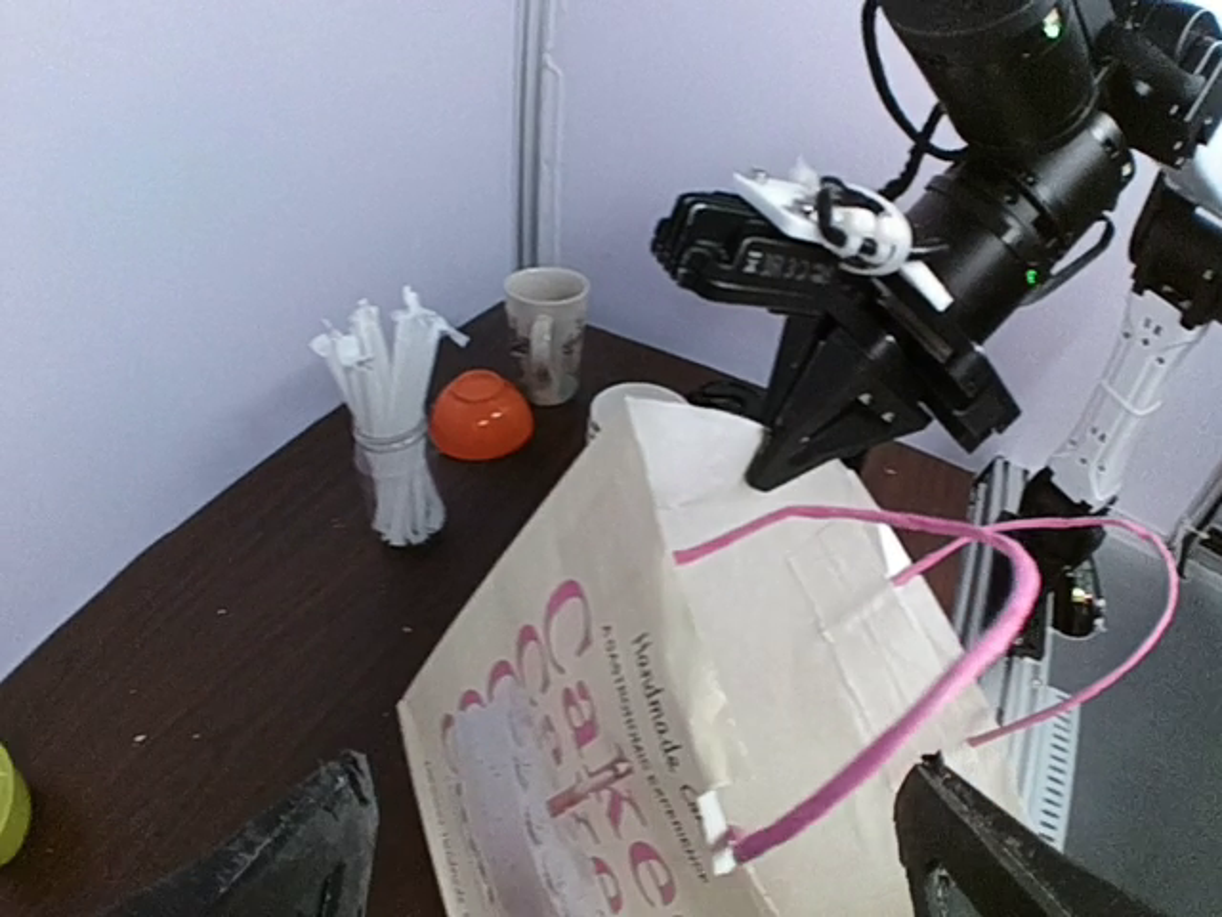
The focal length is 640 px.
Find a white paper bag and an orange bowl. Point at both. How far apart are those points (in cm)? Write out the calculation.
White paper bag: pixel (608, 686), depth: about 18.4 cm
Orange bowl: pixel (482, 415), depth: about 64.7 cm
Offset across the image: about 19.2 cm
Depth offset = 64.7 - 18.4 = 46.3 cm
Distance = sqrt(offset across the image^2 + depth offset^2) = sqrt(19.2^2 + 46.3^2) = 50.1 cm
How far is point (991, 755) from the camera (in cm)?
21.6
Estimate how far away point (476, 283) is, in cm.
87.2
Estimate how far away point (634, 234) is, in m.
0.843
